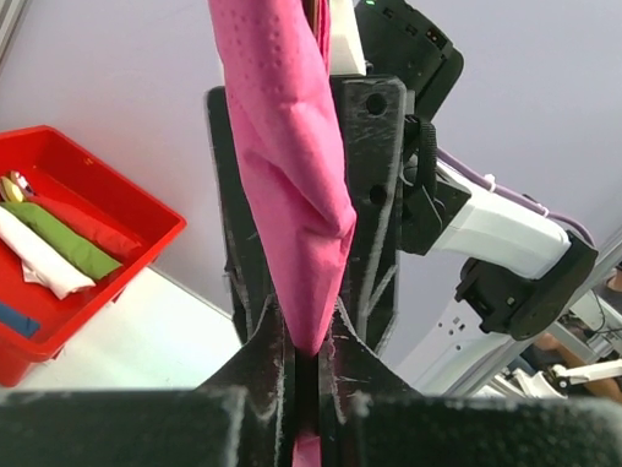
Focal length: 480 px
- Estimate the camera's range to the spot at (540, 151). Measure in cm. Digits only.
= 79.5
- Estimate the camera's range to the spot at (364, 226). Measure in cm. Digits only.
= 17.3
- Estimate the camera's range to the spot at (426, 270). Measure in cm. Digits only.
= 88.8
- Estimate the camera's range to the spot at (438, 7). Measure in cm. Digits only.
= 73.2
